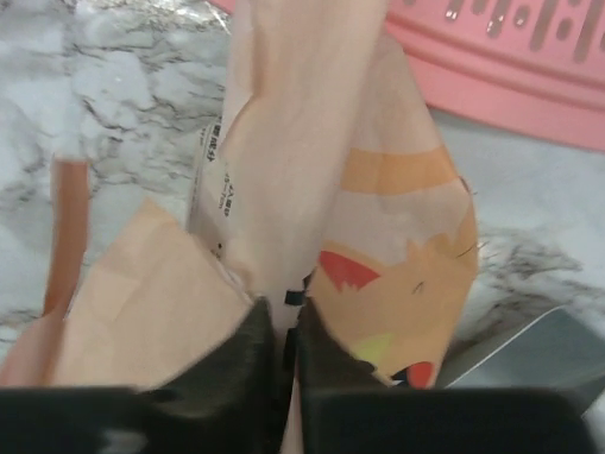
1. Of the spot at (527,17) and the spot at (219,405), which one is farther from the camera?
the spot at (527,17)
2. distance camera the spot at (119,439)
approximately 1.5 inches
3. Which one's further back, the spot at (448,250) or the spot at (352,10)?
the spot at (448,250)
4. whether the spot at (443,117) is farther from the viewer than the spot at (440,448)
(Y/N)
Y
